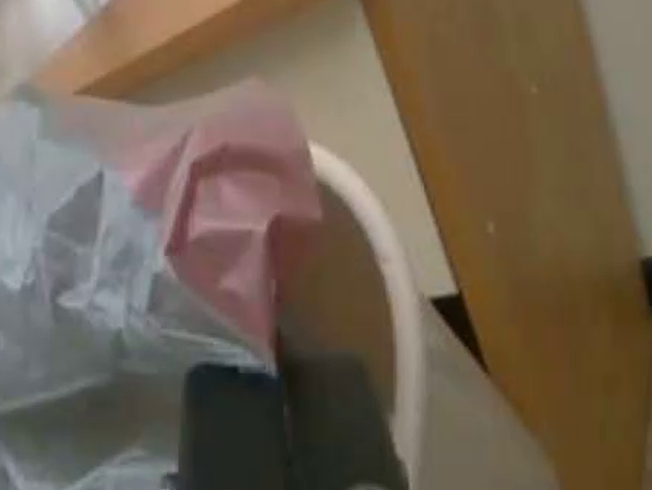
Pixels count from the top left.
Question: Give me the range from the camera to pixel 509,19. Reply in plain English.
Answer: Looks like 19.4 inches.

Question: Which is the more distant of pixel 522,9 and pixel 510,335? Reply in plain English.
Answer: Pixel 522,9, I'd say.

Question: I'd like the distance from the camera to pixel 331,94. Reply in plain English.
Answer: I'd estimate 15.2 inches.

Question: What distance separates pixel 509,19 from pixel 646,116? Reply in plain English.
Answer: Estimated: 9.5 inches.

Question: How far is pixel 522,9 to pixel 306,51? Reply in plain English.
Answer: I get 8.2 inches.

